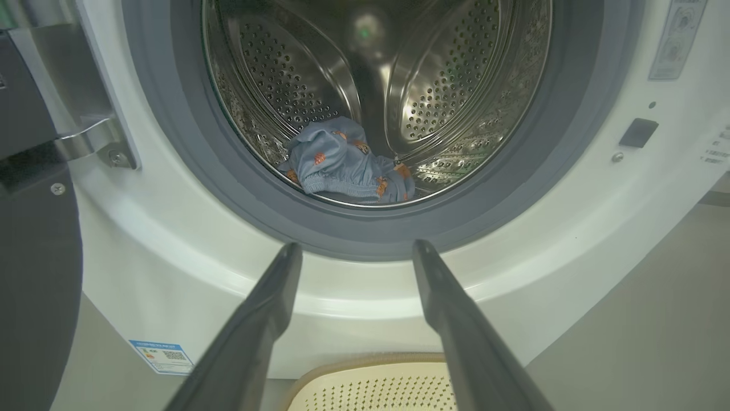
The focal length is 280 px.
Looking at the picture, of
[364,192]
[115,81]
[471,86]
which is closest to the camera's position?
[115,81]

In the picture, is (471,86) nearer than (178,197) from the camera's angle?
No

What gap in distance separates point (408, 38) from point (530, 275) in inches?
14.67

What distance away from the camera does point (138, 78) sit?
15.5cm

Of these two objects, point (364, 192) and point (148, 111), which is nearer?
point (148, 111)

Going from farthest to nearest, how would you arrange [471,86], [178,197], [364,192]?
[471,86], [364,192], [178,197]

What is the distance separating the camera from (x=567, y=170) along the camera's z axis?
0.706ft

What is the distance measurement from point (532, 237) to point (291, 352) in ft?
1.02

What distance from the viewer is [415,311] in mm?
312

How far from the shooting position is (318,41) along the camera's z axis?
1.411 ft

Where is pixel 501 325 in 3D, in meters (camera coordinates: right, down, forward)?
(0.168, 0.156, 0.340)

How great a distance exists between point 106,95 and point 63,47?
1.24 inches

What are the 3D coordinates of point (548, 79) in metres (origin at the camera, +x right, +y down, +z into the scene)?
(0.143, -0.092, 0.213)

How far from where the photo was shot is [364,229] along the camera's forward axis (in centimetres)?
28.1

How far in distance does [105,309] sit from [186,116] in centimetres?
25.9

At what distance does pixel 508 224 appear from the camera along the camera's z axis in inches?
10.11

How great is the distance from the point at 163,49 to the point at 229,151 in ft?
0.27

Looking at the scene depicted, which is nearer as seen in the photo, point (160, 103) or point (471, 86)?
point (160, 103)

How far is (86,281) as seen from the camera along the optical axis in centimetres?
25.3

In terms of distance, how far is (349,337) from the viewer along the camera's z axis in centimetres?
33.5

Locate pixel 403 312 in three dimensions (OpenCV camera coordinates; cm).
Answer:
(4.3, 12.8, 31.2)

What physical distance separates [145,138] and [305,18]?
12.72 inches

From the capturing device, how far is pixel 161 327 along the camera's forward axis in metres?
0.31
